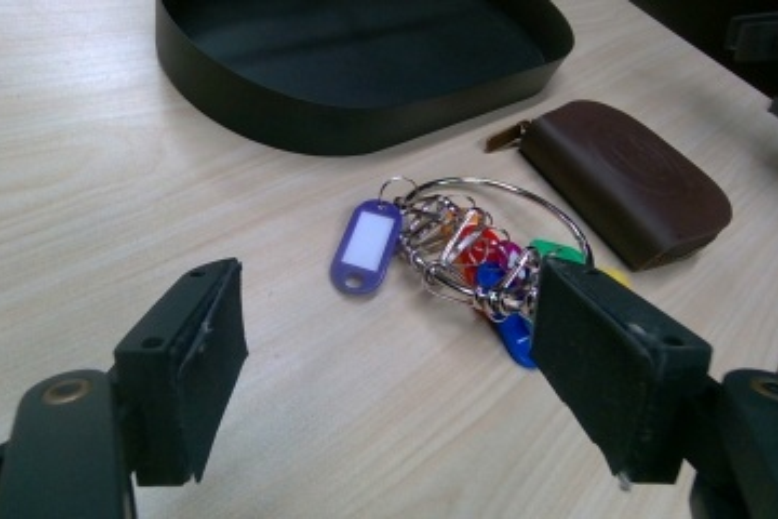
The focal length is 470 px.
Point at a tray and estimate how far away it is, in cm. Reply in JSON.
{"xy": [331, 76], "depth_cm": 26.3}
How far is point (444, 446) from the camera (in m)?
0.16
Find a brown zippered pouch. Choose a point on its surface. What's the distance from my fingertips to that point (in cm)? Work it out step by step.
Where the fingertips would meet: pixel (383, 290), depth ≈ 11.4 cm
Brown zippered pouch: pixel (645, 197), depth ≈ 23.8 cm
Forward = object depth - fingertip depth = 23.8 - 11.4 = 12.4 cm
Right of the fingertips ≈ 14.4 cm
Down from the fingertips ≈ -3.9 cm
Straight-line distance = sqrt(forward^2 + right^2 + down^2) = sqrt(12.4^2 + 14.4^2 + (-3.9)^2) = 19.4 cm
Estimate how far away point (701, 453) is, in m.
0.06
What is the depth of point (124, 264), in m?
0.16
